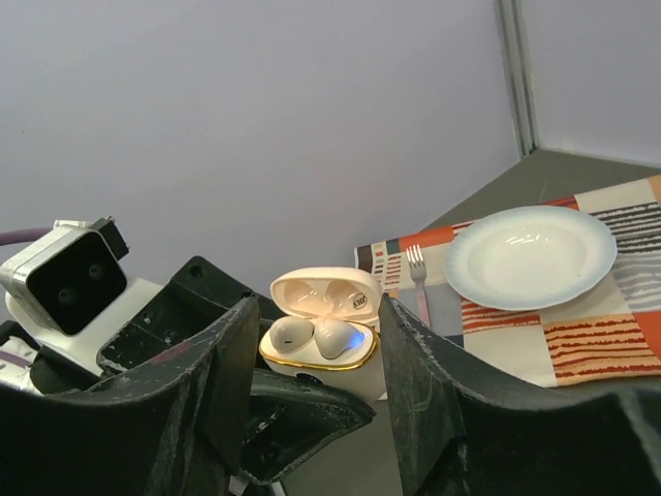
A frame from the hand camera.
Operator: Rejecting the object shown higher in the frame, which of the fork at 414,253 or the earbud at 290,333 would be chosen?
Robot: The earbud.
Operator: If a laser pointer's dot moved from the earbud at 290,333 to the fork at 414,253 on a screen displaying this picture, would it travel right or left?
Robot: Right.
Operator: Which is nearer the left edge of the frame, the earbud at 290,333 or the fork at 414,253?
Robot: The earbud.
